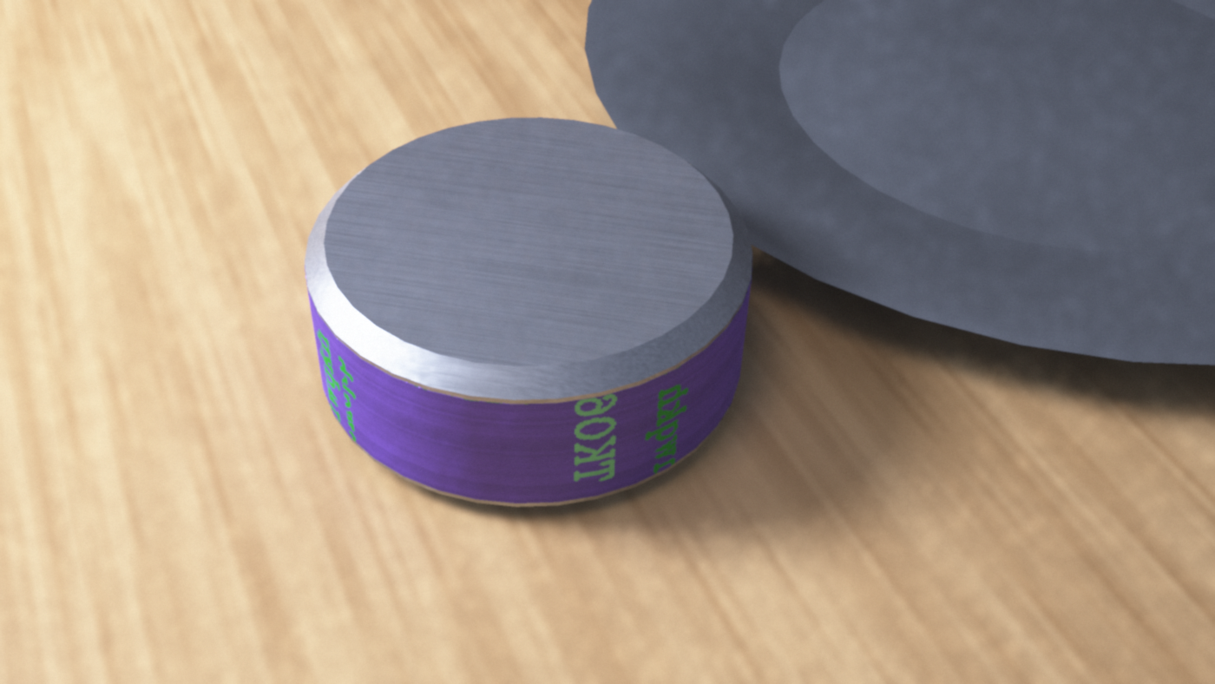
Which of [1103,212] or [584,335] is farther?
[1103,212]

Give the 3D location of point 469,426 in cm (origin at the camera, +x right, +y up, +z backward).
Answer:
(-2.4, -1.5, -23.7)

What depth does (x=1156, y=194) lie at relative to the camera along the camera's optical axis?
327 mm

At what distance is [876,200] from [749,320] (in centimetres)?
4.9

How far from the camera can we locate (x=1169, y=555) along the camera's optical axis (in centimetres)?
25.0

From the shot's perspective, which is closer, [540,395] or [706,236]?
[540,395]

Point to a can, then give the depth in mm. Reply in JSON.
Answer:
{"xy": [529, 310], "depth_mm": 243}

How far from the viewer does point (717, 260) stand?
10.02 inches

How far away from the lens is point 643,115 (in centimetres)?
32.7

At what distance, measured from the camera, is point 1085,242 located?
12.30 inches

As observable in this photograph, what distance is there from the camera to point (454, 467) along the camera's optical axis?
24.5 cm

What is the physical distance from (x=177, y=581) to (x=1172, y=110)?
269 mm

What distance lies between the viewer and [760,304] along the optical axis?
0.984ft

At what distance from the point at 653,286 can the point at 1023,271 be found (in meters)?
0.093

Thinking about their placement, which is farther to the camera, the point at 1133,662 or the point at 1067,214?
the point at 1067,214

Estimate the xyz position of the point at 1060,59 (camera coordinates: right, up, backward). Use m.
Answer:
(0.123, 0.077, -0.373)

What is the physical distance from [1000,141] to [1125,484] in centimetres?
11.1

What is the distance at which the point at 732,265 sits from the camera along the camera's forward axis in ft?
0.836
